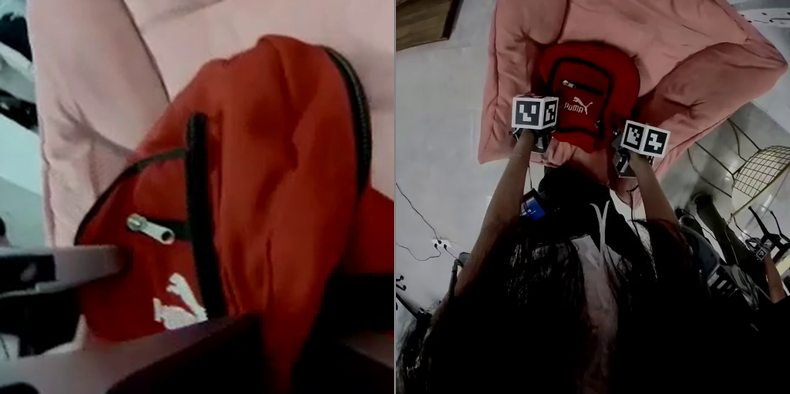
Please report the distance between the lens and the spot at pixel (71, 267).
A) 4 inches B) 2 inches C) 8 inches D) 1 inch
C
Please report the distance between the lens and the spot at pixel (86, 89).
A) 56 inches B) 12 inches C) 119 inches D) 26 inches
B
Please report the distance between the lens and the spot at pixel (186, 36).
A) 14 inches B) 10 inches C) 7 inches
B
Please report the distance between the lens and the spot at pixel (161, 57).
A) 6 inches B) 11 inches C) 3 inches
B
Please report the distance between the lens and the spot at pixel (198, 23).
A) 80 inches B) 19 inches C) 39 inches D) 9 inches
D
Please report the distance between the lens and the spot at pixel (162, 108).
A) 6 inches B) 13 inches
B
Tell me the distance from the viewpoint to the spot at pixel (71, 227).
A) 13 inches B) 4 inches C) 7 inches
A
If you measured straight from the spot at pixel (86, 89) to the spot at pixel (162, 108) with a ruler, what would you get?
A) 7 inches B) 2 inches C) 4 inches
C
